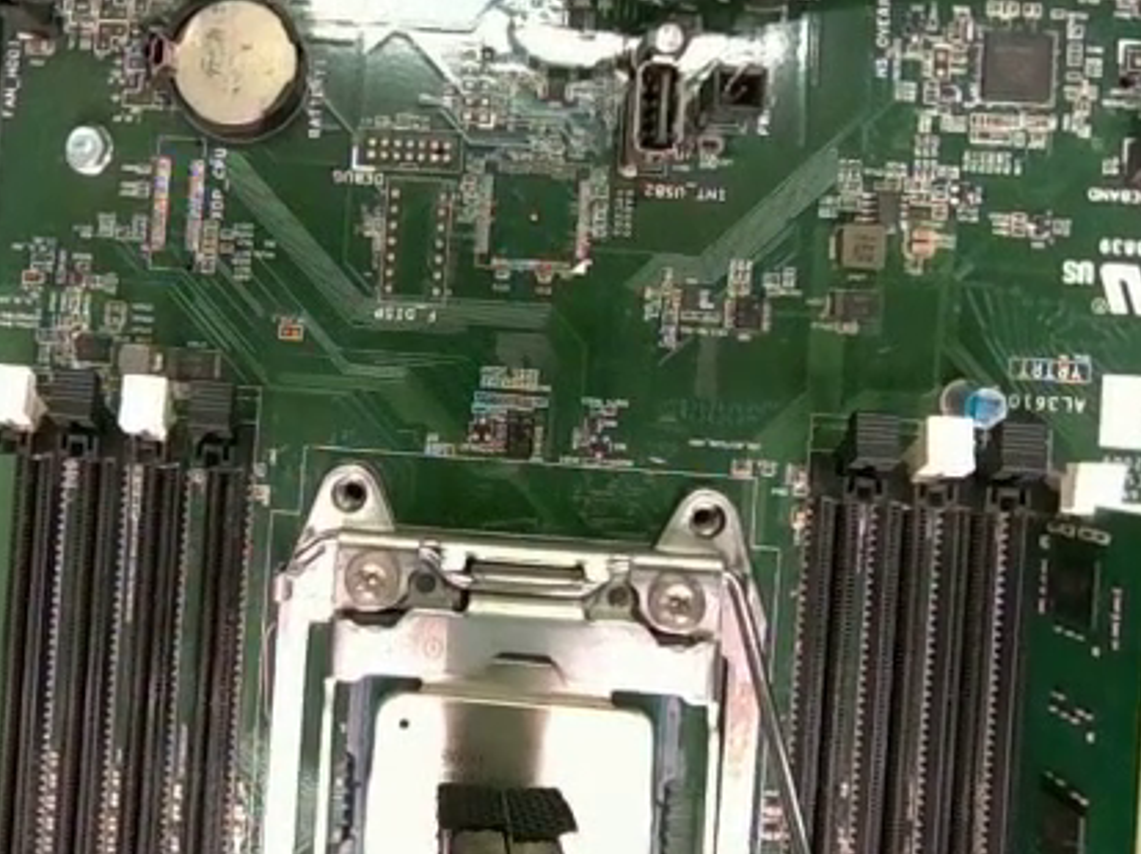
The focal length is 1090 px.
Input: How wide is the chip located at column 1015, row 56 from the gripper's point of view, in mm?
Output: ~11mm
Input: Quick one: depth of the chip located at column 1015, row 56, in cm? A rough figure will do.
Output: ~17cm
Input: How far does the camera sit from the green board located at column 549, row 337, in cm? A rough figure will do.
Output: ~17cm
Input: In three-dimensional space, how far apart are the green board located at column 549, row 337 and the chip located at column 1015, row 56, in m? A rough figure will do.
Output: ~0.09m
